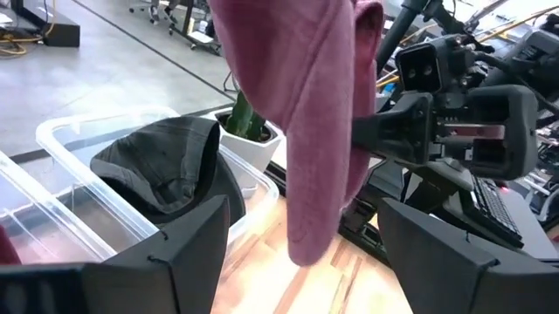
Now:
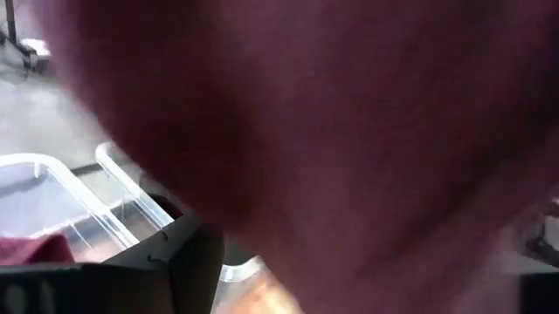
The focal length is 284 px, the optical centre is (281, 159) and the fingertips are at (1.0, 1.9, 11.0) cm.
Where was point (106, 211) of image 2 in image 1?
[52, 199]
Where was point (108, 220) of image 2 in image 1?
[55, 208]
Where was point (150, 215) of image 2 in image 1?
[105, 202]
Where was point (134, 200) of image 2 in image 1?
[85, 186]
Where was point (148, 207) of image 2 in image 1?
[102, 192]
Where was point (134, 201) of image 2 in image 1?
[85, 186]
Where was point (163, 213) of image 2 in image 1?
[119, 199]
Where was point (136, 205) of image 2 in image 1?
[89, 191]
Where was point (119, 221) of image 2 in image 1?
[68, 210]
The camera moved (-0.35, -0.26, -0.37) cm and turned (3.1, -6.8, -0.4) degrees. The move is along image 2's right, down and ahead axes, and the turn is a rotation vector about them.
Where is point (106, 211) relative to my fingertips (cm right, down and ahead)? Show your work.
Same point in image 1: (52, 199)
Lens distortion: small
With the camera's turn undone = (52, 199) rotated by (-3.1, 6.8, 0.4) degrees = (101, 210)
Disparity in x = 101 - 106 = -5 px, too small to triangulate
Depth by eye ≈ 28.5 cm
Right of the camera ≈ -17.8 cm
Down from the camera ≈ 5.3 cm
Offset = (right, down, depth) - fingertips = (-17.8, 5.3, 28.5) - (1.0, 1.9, 11.0) = (-18.8, 3.4, 17.5) cm
Is that point where the fingertips would close? no
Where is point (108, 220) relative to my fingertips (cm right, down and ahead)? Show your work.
Same point in image 1: (55, 208)
Lens distortion: small
With the camera's turn undone = (55, 208) rotated by (-3.1, 6.8, 0.4) degrees = (103, 218)
Disparity in x = 103 - 108 = -5 px, too small to triangulate
Depth by eye ≈ 27.9 cm
Right of the camera ≈ -17.2 cm
Down from the camera ≈ 6.0 cm
Offset = (right, down, depth) - fingertips = (-17.2, 6.0, 27.9) - (1.0, 1.9, 11.0) = (-18.2, 4.1, 16.9) cm
Is that point where the fingertips would close? no
